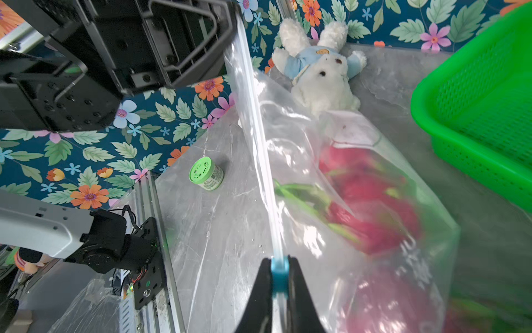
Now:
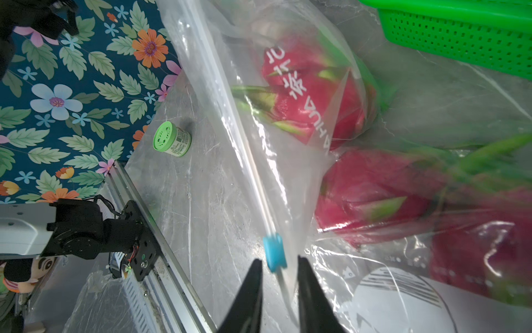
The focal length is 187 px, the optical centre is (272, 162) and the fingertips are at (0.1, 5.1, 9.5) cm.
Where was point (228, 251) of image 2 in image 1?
[233, 314]
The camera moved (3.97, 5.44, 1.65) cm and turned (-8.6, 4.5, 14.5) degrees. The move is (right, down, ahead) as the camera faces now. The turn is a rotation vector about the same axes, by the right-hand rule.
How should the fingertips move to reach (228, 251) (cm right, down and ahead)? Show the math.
In image 1: (233, 314)
Lens distortion: small, but non-square pixels can throw off triangulation
Depth ≈ 31.4 cm
Right of the camera ≈ -7.4 cm
Down from the camera ≈ 13.9 cm
Offset = (right, down, depth) − fingertips = (-7.4, 13.9, 31.4) − (0.1, 5.1, 9.5) = (-7.5, 8.8, 21.9) cm
If I closed now, would that point be between the fingertips? no
